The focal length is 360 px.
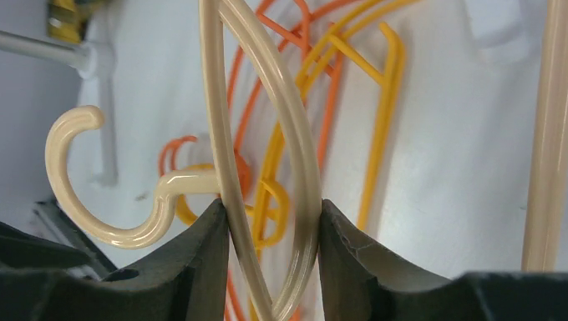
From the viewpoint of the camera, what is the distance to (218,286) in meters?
0.101

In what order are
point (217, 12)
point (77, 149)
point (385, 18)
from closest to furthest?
point (217, 12)
point (385, 18)
point (77, 149)

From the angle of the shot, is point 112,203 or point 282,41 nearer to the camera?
point 282,41

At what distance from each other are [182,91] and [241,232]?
0.334 m

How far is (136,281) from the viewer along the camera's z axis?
0.068 metres

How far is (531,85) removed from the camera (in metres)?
0.240

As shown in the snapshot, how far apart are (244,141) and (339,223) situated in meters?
0.276

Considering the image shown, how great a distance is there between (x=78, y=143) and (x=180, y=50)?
0.268 metres

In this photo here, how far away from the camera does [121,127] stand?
0.506 meters

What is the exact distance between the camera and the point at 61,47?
1.559ft

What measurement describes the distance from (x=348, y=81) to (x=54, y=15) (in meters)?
0.517

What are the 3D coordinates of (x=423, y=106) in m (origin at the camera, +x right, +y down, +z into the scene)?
(0.107, -0.042, 0.278)

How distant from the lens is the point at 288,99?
0.135m

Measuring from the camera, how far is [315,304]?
329 millimetres

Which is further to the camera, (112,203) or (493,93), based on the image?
(112,203)

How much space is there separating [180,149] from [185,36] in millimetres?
136

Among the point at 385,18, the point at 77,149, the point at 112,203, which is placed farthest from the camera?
the point at 77,149

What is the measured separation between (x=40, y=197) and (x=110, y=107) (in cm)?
30.0

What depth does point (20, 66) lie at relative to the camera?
0.563 meters

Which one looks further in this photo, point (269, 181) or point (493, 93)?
point (269, 181)

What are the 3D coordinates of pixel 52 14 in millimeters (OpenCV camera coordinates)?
(-369, -232, 565)

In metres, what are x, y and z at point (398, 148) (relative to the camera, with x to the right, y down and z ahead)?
(0.091, -0.009, 0.289)

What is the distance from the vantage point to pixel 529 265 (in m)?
0.238
